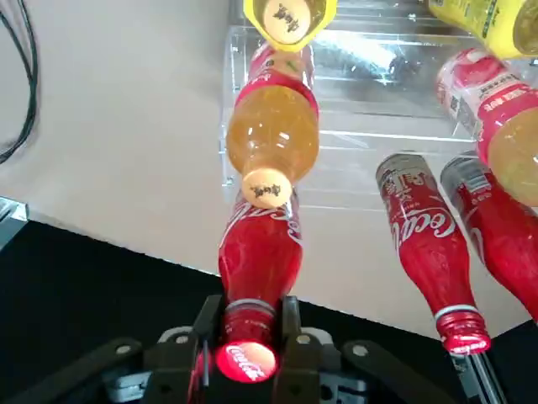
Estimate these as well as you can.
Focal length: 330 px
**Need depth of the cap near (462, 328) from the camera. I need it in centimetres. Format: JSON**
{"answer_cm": 20}

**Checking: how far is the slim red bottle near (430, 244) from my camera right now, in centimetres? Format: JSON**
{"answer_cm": 24}

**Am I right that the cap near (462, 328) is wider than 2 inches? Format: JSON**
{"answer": false}

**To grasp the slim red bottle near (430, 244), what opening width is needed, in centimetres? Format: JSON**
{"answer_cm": 5}

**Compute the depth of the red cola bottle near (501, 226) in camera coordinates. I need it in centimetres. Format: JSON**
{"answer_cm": 25}

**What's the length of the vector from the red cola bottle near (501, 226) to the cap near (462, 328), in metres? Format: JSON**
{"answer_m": 0.10}

